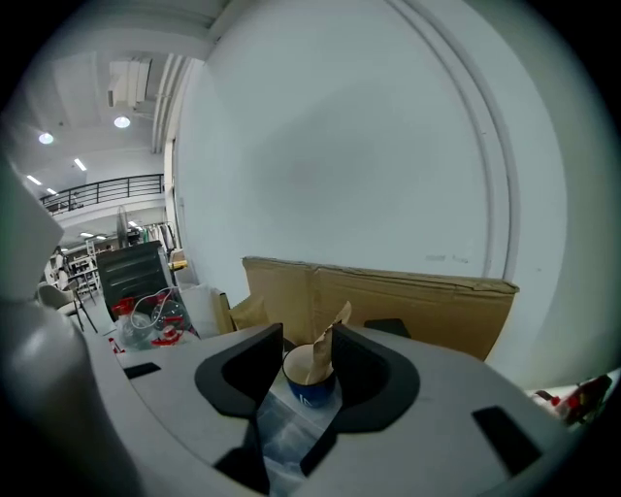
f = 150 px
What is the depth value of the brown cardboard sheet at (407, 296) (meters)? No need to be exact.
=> I'd estimate 0.18 m.
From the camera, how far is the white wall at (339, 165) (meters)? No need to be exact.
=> That's 0.22 m.
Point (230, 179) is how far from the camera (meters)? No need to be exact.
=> 0.41 m, roughly.
